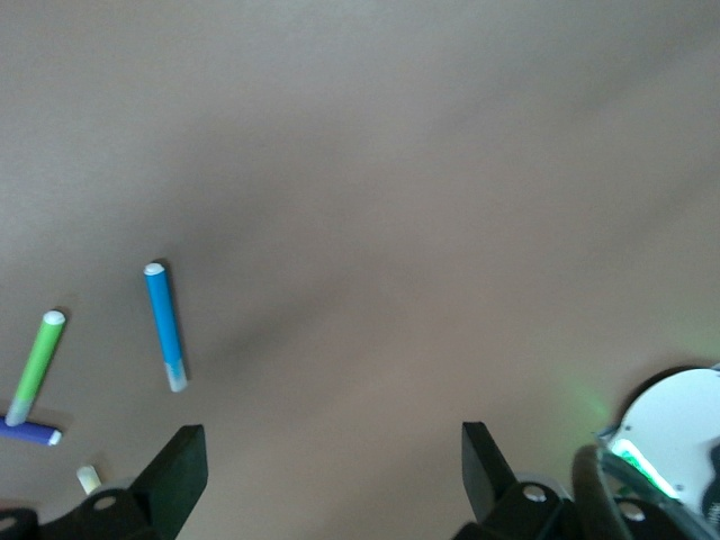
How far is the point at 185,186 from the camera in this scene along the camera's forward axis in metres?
0.346

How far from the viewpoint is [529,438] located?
54.5cm

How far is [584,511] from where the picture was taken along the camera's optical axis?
100 millimetres

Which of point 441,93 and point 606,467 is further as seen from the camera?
point 606,467

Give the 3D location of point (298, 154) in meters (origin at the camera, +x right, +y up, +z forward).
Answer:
(-0.051, 0.094, 0.348)

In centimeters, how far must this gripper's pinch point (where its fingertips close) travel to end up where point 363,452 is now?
37.9

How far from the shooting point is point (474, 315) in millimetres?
446

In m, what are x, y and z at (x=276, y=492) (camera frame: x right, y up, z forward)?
(-0.104, -0.264, 0.519)

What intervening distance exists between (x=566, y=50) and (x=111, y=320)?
0.447m

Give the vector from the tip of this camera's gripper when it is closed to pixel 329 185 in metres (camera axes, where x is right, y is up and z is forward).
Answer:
(-0.017, 0.132, 0.199)

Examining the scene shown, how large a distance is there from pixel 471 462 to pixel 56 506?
54.1cm

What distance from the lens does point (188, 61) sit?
30.8cm

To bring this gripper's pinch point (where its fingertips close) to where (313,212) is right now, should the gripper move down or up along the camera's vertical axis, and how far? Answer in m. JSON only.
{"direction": "up", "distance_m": 0.111}

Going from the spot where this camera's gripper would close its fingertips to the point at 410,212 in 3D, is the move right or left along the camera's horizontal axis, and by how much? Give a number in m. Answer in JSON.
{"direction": "right", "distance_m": 0.053}

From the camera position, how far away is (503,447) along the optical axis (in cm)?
54.5

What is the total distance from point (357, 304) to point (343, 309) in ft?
0.046

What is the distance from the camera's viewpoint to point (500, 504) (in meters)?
0.104

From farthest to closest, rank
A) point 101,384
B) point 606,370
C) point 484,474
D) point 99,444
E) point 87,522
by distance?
point 606,370 > point 99,444 > point 101,384 > point 484,474 > point 87,522

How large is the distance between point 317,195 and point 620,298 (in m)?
0.343

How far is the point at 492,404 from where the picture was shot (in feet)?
1.664

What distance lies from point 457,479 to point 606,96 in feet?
1.535

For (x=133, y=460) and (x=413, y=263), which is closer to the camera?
(x=413, y=263)

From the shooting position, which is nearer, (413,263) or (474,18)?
(474,18)

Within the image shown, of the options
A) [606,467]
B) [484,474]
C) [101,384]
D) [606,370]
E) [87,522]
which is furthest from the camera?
[606,370]

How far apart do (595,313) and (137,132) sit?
470mm

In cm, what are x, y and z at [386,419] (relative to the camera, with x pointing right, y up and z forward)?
(2.7, -16.7, 49.2)

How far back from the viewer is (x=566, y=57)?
34.6 cm
